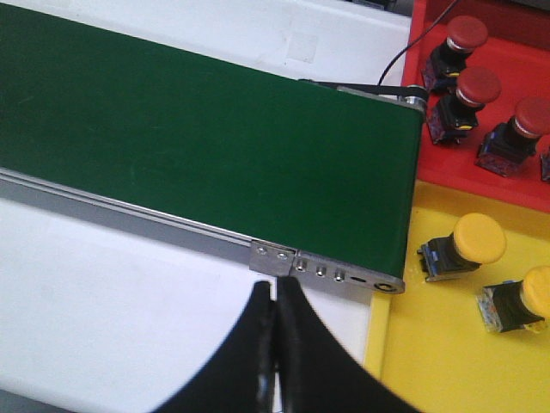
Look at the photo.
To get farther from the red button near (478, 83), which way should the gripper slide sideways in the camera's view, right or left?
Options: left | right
left
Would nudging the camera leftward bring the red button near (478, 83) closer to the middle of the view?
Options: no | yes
no
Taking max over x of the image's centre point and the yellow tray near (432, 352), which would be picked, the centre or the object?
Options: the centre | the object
the object
